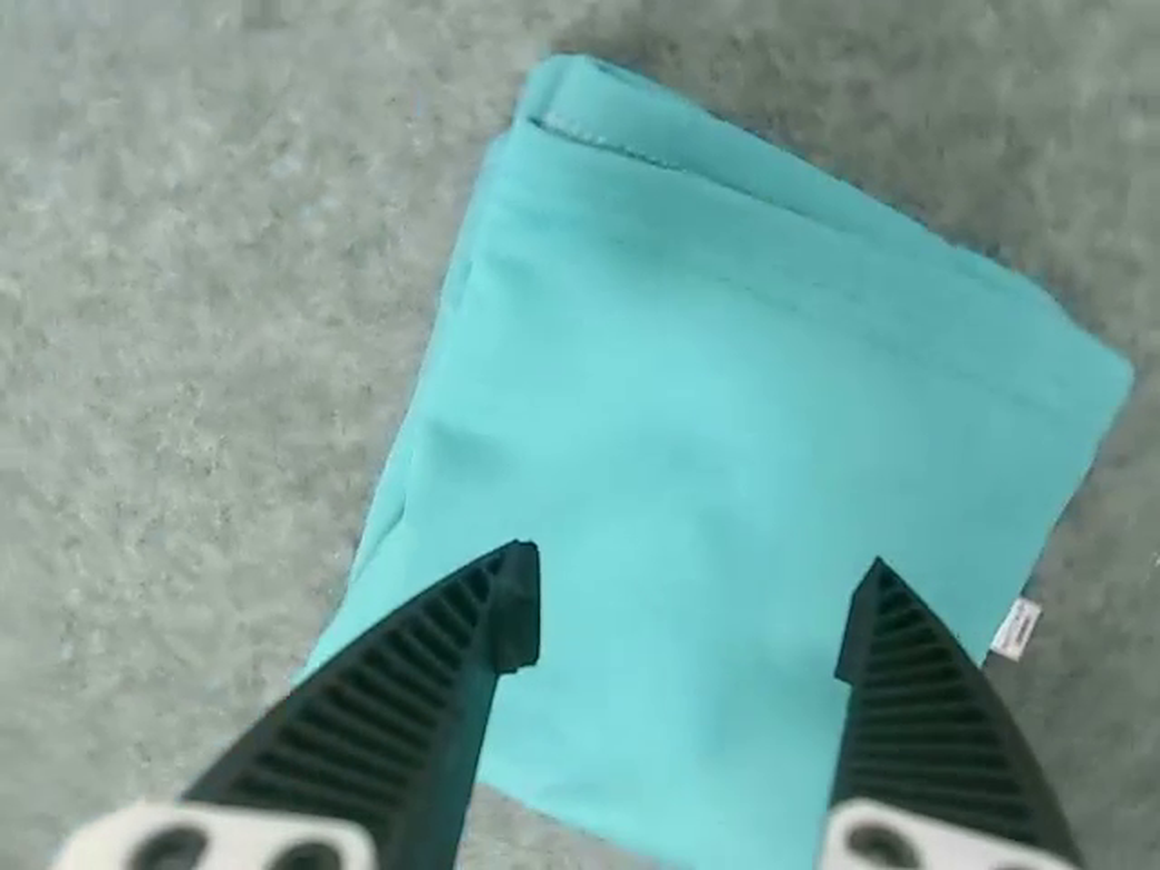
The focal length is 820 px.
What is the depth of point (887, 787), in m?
0.083
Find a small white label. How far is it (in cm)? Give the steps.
Position in the image: (1012, 635)
Opposite edges: (1004, 654), (1031, 601)
Size in the image = √((1031 − 1004)² + (654 − 601)²) = 59 px
Physical size ≈ 1.5 cm
Depth = focal length × physical size ÷ size in the image = 820 × 1.5 ÷ 59 = 20.8 cm
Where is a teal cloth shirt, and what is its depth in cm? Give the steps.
Position in the image: (715, 379)
Opposite edges: (528, 804), (853, 187)
Size in the image = √((853 − 528)² + (804 − 187)²) = 697 px
Physical size ≈ 17.5 cm
Depth = focal length × physical size ÷ size in the image = 820 × 17.5 ÷ 697 = 20.6 cm
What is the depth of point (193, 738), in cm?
23.8
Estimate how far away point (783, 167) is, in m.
0.185
